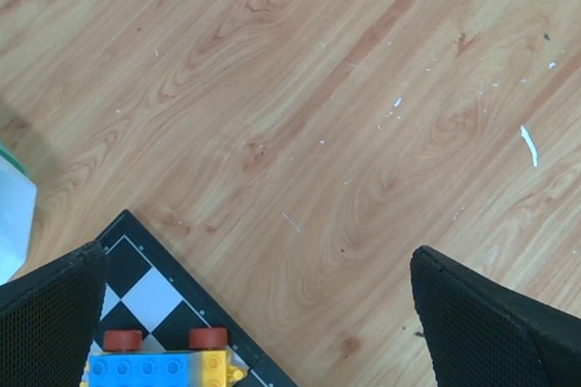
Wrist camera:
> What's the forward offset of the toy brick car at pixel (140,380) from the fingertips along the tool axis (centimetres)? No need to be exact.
It's 3cm.
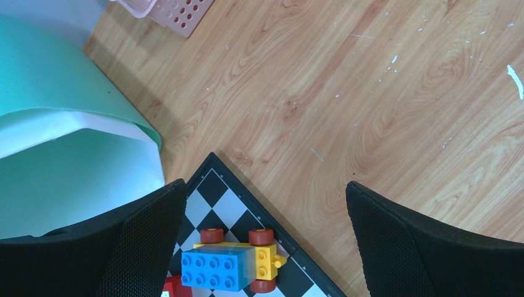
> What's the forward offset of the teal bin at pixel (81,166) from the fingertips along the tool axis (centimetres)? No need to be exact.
It's 18cm.
